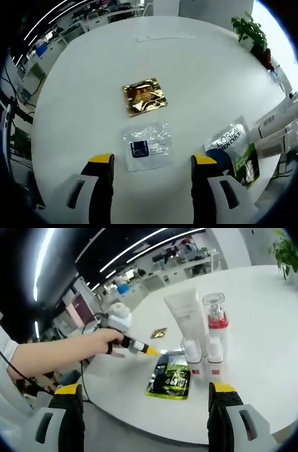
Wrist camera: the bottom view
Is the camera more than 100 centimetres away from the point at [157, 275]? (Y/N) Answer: Y.
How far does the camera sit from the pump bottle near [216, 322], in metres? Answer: Somewhere near 0.161 metres.
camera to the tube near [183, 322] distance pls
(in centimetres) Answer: It's roughly 19.9 centimetres from the lens.
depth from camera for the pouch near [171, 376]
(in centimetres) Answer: 27.6 centimetres from the camera.
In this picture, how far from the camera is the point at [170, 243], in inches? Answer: Roughly 120.9 inches.
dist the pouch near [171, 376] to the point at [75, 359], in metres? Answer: roughly 0.245 metres
